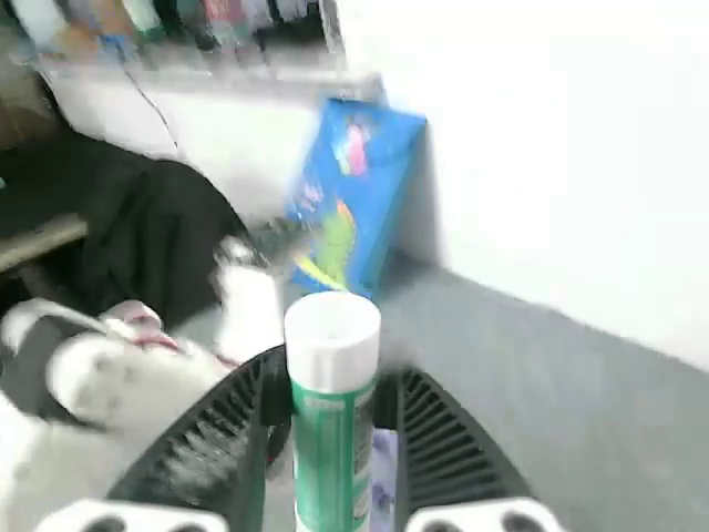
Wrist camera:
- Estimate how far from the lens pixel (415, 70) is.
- About 61.1 cm from the camera.
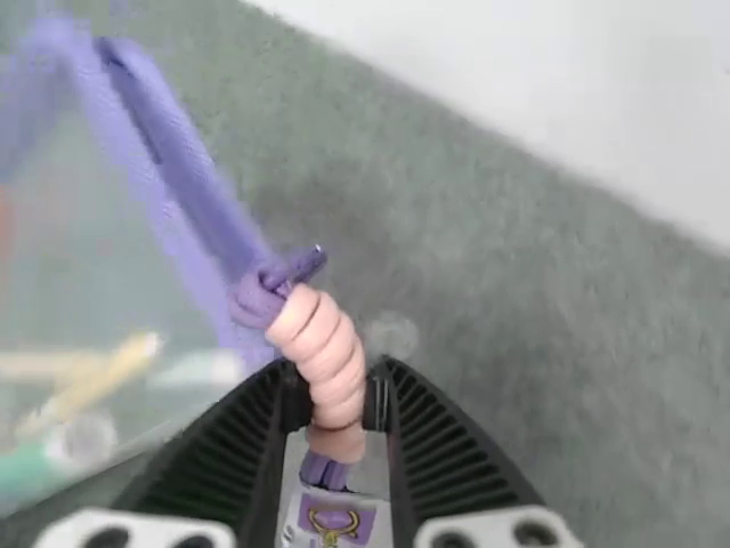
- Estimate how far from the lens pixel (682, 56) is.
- About 29.8 cm from the camera.
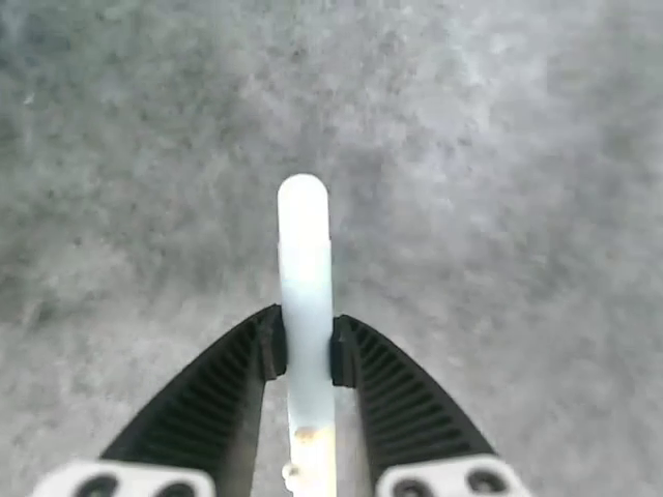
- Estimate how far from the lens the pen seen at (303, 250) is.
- About 11.4 cm from the camera.
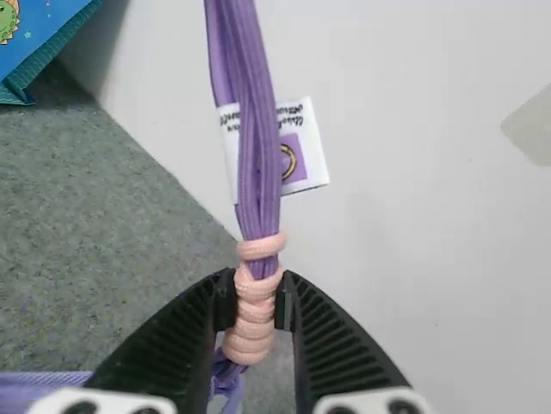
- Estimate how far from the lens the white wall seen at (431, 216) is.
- About 43.1 cm from the camera.
